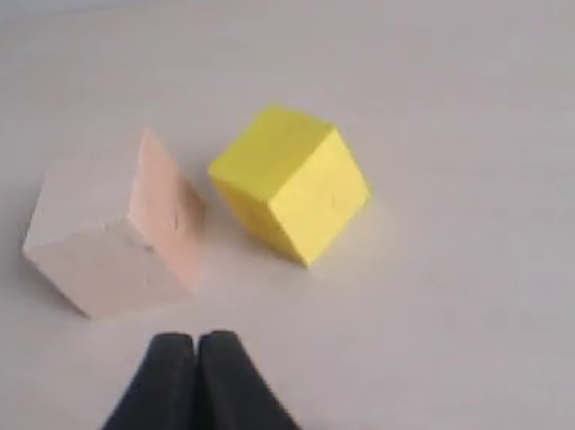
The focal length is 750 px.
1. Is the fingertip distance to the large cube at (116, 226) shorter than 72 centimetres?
yes
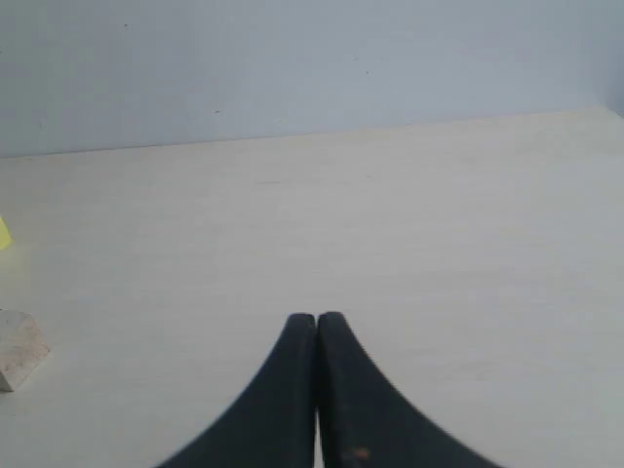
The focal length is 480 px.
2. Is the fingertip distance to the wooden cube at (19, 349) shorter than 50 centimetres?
yes
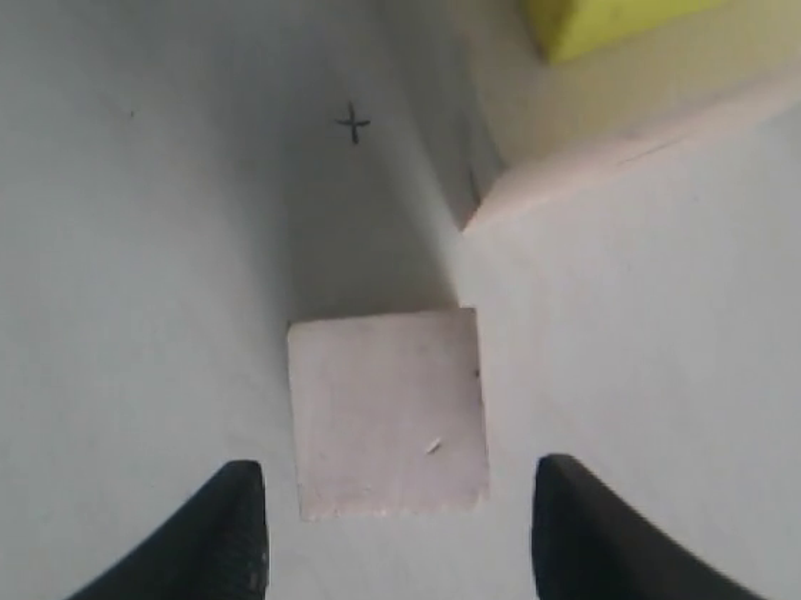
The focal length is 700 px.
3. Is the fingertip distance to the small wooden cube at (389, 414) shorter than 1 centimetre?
no
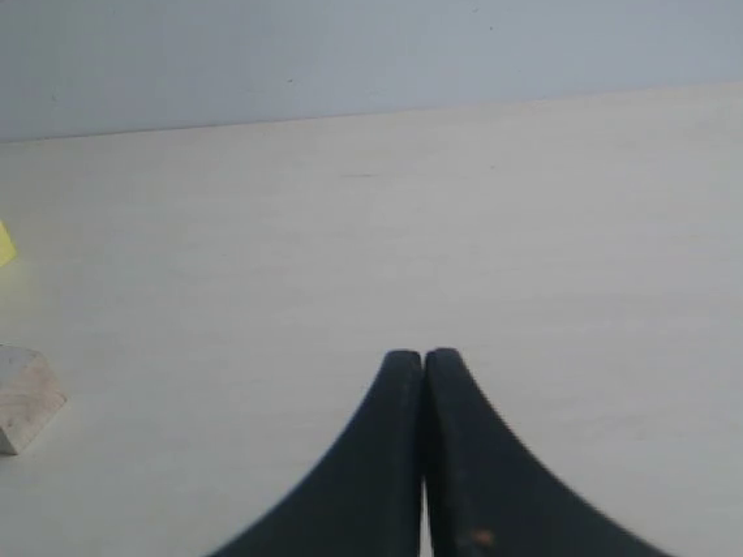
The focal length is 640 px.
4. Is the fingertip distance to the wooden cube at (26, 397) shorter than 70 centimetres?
yes
